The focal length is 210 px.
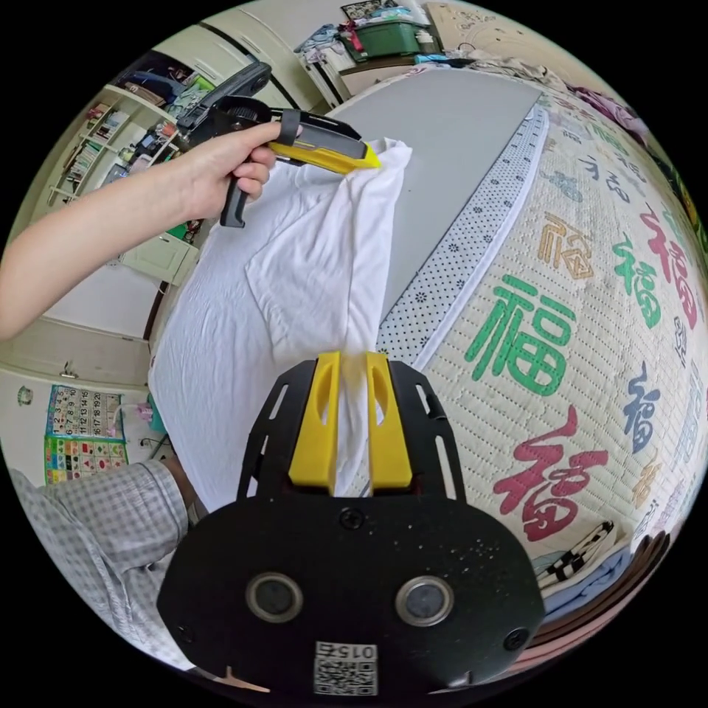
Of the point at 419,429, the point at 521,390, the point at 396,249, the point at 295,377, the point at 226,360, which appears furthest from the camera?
the point at 226,360

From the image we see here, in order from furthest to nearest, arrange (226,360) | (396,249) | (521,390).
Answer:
(226,360) → (396,249) → (521,390)

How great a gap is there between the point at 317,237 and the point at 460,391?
255mm

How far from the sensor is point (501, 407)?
0.16 m

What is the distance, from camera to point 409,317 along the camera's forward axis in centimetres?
20.1

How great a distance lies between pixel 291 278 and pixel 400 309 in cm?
15.1

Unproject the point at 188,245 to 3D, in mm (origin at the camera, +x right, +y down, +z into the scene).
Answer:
(-1640, -1126, 1472)

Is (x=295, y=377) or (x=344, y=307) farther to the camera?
(x=344, y=307)

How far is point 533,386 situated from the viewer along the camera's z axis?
15.1cm

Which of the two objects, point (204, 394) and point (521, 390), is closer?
point (521, 390)

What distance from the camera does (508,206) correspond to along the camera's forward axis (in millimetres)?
166

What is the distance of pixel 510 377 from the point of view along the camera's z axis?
162mm

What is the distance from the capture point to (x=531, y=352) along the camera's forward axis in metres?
0.15

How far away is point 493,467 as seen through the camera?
15.5 centimetres

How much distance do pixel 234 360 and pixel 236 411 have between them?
7.6cm

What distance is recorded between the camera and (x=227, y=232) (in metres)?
0.35

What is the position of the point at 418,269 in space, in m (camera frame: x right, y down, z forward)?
(0.066, -0.094, 0.201)

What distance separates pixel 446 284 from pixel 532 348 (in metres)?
0.10

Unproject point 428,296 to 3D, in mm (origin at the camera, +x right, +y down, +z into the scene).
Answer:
(73, -64, 195)

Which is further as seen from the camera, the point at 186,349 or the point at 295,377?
the point at 186,349

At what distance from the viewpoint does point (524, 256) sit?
6.41 inches

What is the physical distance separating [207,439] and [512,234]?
542 mm
